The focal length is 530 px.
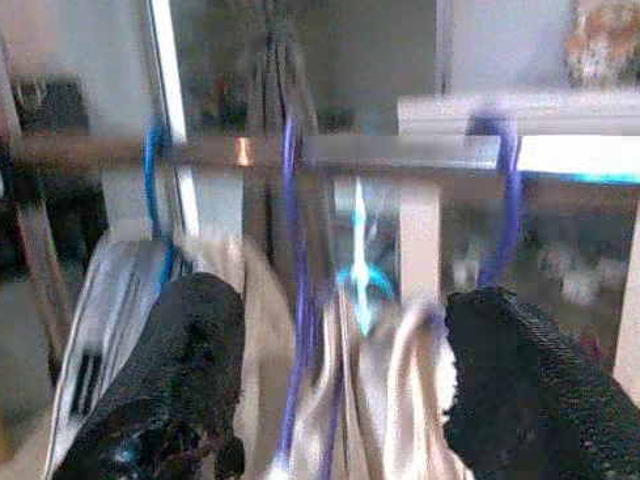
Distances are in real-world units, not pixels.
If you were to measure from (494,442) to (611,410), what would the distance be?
2.1 centimetres

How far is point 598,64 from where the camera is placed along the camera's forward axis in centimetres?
86.3

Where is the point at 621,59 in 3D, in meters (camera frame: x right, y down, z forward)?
(0.467, -0.280, 0.845)

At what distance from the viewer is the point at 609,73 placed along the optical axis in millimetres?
856

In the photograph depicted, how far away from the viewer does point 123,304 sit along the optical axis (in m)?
0.36

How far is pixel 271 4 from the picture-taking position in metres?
1.23

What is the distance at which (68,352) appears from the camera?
1.151ft

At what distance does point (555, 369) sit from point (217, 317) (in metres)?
0.05

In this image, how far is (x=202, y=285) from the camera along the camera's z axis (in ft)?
0.29

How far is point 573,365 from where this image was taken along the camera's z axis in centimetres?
7.2

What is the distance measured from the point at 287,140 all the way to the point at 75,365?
9.59 inches

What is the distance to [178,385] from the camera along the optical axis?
0.219ft

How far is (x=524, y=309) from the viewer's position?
0.09 metres

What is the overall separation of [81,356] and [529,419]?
34.4 cm

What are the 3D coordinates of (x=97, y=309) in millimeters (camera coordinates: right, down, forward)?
(-150, 46, 354)

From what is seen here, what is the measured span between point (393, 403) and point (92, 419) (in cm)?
18.4

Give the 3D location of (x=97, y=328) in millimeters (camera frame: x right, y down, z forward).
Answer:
(-151, 60, 356)

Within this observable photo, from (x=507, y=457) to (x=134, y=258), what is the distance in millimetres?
311
